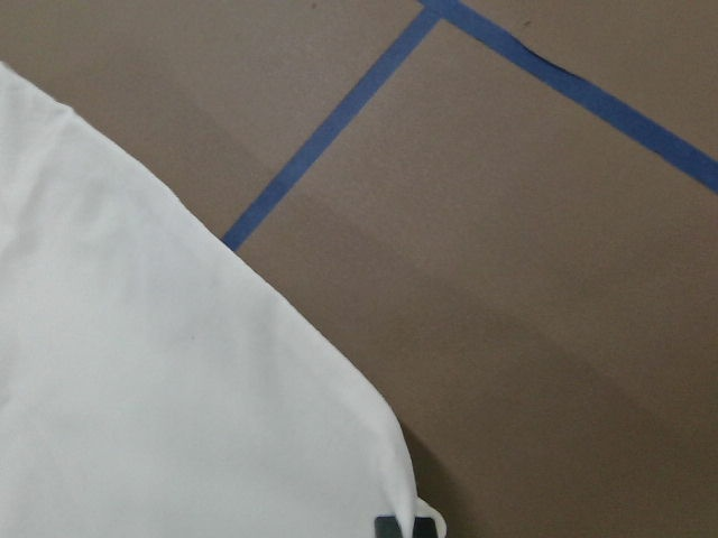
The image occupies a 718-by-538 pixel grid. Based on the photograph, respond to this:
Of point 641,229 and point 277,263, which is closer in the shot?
point 641,229

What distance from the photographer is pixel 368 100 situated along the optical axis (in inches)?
9.11

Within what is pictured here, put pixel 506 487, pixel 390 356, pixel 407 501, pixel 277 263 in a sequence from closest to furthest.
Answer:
pixel 407 501 → pixel 506 487 → pixel 390 356 → pixel 277 263

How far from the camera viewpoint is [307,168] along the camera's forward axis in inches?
9.17

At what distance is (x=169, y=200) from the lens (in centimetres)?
23.6

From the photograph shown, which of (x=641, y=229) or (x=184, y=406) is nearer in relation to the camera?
(x=641, y=229)

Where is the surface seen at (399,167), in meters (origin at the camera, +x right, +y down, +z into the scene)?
(0.017, -0.043, 0.221)

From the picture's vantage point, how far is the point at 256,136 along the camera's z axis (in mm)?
244

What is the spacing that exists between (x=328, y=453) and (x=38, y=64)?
27.2 cm

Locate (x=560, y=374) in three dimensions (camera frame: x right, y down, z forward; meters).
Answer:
(0.072, 0.039, 0.188)

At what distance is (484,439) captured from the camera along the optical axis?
19.0cm

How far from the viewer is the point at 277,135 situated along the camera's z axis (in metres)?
0.241

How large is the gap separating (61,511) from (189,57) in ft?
0.731

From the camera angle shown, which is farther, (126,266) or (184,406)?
(126,266)

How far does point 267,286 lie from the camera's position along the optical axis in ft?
0.702

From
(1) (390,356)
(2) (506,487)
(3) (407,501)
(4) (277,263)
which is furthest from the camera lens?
(4) (277,263)

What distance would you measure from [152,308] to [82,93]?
0.136m

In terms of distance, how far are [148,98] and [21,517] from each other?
0.684ft

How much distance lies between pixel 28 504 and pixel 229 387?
0.381 feet

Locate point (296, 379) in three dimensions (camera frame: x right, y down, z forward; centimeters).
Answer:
(-2.5, 4.4, 20.1)

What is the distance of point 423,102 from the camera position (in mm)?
224

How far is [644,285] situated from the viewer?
0.186 metres

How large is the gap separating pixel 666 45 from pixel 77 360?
28.5 cm
